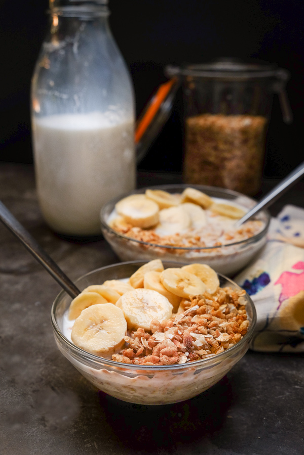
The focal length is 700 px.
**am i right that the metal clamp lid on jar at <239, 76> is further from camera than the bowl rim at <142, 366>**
yes

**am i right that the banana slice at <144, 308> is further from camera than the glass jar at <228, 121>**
no

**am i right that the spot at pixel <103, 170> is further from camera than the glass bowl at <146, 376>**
yes

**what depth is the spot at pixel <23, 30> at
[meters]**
approximately 0.888 m

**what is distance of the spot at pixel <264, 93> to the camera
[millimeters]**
approximately 731 mm

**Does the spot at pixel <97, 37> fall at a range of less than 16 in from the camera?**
no

